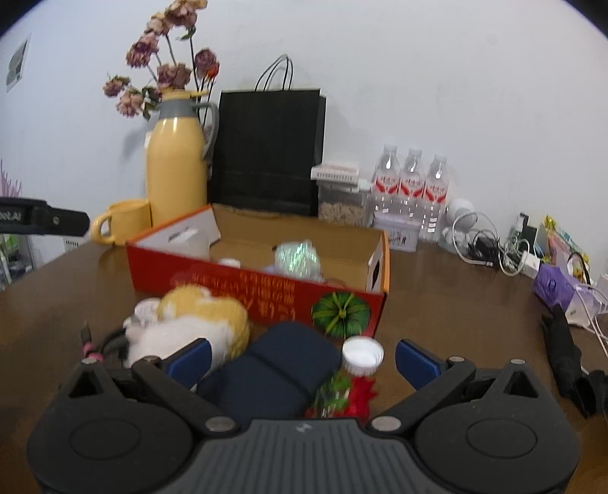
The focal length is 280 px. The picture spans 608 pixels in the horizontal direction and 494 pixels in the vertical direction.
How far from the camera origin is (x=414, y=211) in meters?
0.637

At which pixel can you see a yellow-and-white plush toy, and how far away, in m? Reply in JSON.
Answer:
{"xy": [201, 319], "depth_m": 0.218}

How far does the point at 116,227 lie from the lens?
1.536 feet

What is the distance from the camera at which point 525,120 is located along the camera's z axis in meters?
0.496

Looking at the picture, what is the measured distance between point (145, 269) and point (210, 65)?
0.462 meters

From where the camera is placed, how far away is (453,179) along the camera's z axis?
0.623m

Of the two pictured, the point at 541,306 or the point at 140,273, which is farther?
the point at 541,306

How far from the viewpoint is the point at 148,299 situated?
0.333 metres

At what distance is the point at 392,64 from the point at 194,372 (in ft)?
2.473

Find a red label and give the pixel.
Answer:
(362, 398)

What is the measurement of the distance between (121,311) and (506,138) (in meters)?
0.892

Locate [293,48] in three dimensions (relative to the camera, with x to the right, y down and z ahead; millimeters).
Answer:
(-30, -588, 563)

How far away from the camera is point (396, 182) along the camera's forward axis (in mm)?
620

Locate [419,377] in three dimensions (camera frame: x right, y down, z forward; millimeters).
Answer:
(47, 43, 105)

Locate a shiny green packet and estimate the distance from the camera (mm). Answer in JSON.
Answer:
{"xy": [298, 256], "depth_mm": 360}

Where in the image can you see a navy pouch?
(274, 365)

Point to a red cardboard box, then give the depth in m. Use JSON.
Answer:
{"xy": [266, 289], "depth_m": 0.285}

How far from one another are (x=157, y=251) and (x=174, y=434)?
301 millimetres

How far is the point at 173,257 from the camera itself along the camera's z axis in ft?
0.985

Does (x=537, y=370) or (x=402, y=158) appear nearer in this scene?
(x=537, y=370)

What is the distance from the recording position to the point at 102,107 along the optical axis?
713 mm

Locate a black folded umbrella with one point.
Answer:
[570, 361]

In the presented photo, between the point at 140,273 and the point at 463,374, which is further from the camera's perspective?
the point at 140,273
